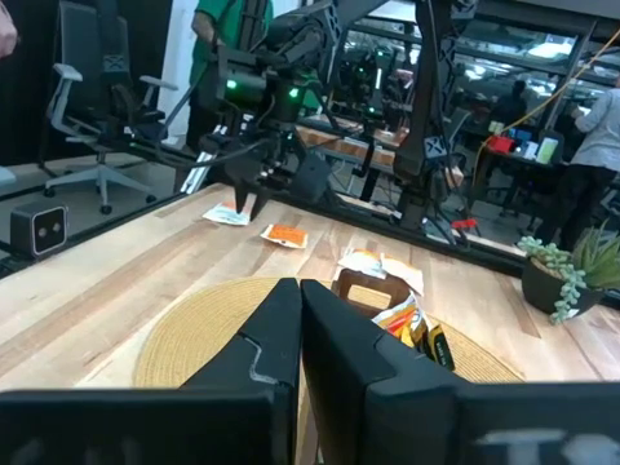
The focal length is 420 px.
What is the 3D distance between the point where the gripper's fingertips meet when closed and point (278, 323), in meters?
0.03

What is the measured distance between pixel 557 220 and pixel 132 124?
359.4 cm

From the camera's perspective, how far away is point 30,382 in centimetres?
26.9

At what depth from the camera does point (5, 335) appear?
301mm

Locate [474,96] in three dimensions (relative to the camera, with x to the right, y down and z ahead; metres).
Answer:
(1.598, -1.334, 4.277)

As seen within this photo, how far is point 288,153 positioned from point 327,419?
20.37 inches

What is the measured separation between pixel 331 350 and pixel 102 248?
17.80 inches

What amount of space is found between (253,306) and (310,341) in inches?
13.77

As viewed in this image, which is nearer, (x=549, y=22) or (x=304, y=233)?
(x=304, y=233)

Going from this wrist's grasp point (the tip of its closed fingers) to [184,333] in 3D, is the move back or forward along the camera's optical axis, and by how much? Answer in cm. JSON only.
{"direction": "forward", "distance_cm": 25.1}

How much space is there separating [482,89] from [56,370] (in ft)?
15.20

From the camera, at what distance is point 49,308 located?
34.3cm

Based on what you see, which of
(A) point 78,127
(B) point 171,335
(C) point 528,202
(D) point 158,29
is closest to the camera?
(B) point 171,335

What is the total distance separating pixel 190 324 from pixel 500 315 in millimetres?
410

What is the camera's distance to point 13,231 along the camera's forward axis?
0.38m

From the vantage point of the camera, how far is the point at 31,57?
251.1 centimetres

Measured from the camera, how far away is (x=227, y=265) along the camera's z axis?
1.654ft

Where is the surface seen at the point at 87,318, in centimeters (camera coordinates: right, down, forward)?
(-19.4, 7.5, 34.6)

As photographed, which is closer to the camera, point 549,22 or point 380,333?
point 380,333

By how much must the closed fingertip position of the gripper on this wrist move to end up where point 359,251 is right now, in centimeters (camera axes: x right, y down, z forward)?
(7.4, 1.0, 54.1)

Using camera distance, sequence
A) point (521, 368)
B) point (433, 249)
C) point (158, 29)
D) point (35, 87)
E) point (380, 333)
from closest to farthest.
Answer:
point (380, 333)
point (521, 368)
point (433, 249)
point (35, 87)
point (158, 29)

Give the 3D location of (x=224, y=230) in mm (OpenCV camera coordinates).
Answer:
(-125, -3, 598)

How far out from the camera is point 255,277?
1.608ft

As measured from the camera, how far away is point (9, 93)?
8.080 ft

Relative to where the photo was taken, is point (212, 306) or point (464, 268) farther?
point (464, 268)

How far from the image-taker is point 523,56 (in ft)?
13.68

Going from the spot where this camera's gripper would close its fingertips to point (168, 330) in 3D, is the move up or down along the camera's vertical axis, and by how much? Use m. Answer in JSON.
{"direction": "down", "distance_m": 0.068}
